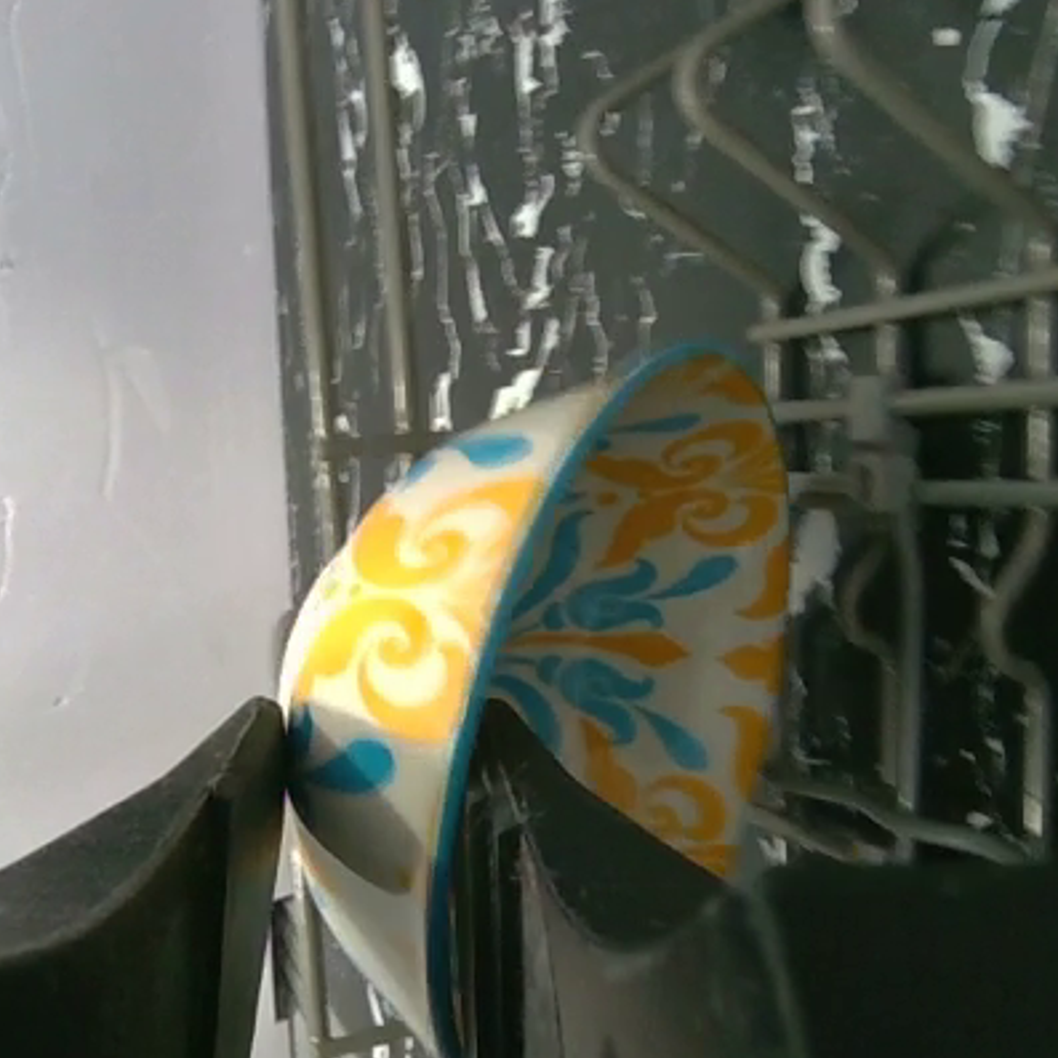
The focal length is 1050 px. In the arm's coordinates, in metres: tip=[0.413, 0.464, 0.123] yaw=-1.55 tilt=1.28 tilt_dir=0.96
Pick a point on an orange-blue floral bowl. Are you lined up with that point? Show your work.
Orange-blue floral bowl: at (576, 563)
Where the gripper would land, going straight down: (905, 640)
Offset right in the image ~ -0.027 m
Offset up in the image ~ 0.012 m
Image right, in the arm's axes = (cos(yaw), sin(yaw)) = (cos(-1.55), sin(-1.55)) = (0.021, -1.000)
Image up, in the arm's axes = (-sin(yaw), cos(yaw)) = (1.000, 0.021)
Move = offset right * image right + offset up * image up = -0.027 * (0.021, -1.000) + 0.012 * (1.000, 0.021) = (0.011, 0.027) m
New position = tip + move = (0.413, 0.464) + (0.011, 0.027) = (0.424, 0.491) m
Distance to move = sqrt(0.011**2 + 0.027**2) = 0.029 m
Lined up (within 0.02 m)? 0.029 >= 0.02, so no
